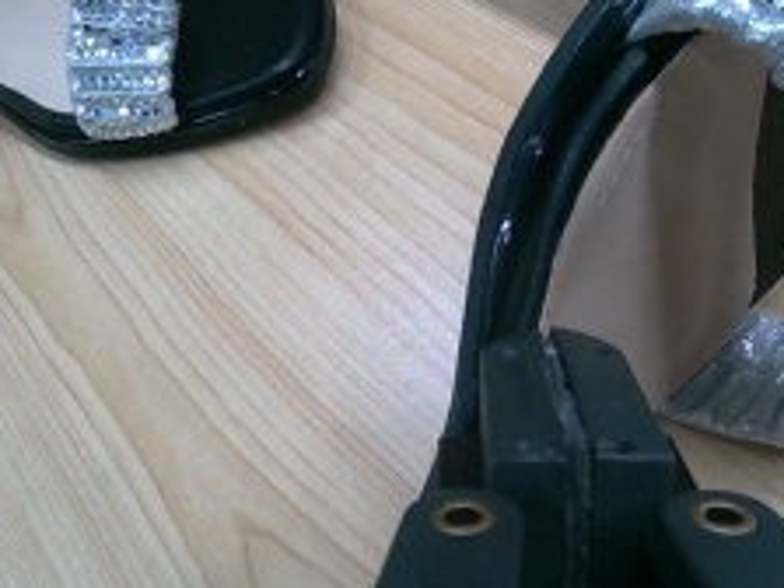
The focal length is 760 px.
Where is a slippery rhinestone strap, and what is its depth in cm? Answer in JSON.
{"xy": [120, 71], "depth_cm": 22.0}
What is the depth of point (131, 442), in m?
0.189
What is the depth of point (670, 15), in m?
0.097
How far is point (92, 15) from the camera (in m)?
0.219
